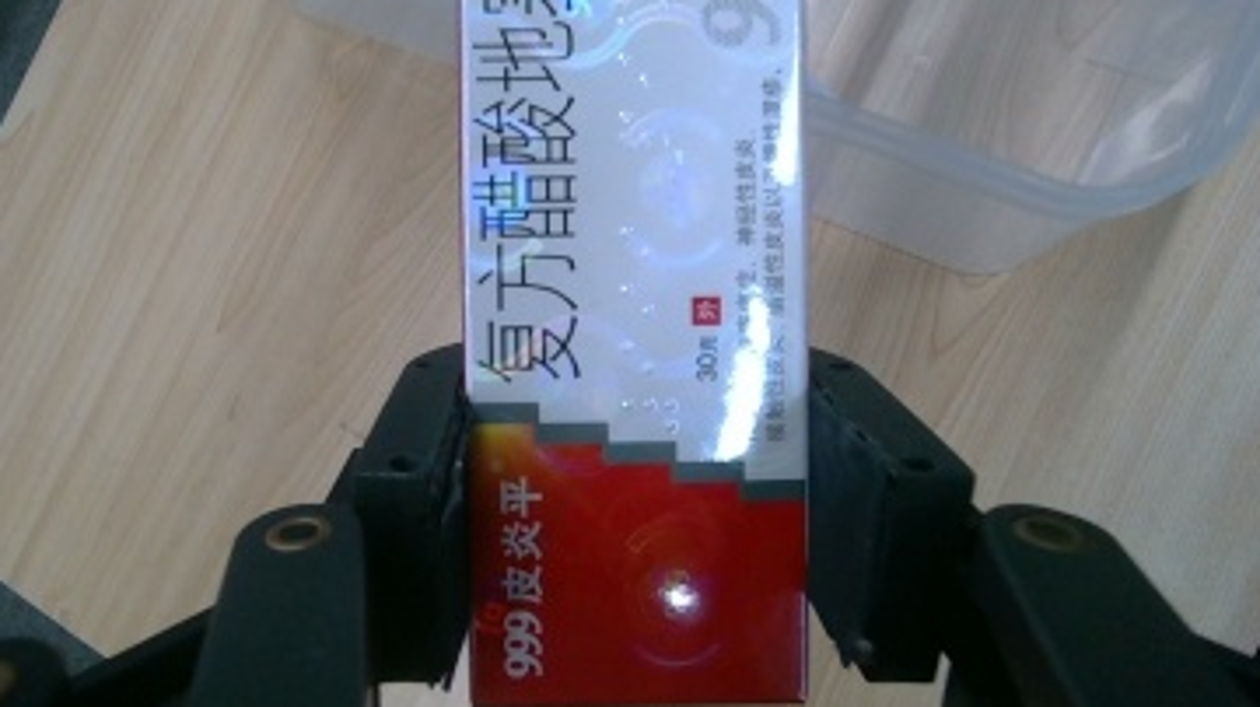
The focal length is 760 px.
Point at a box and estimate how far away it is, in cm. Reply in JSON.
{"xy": [635, 229], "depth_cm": 9.1}
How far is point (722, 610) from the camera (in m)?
0.091
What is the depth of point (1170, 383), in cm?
26.2
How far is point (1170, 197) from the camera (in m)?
0.270
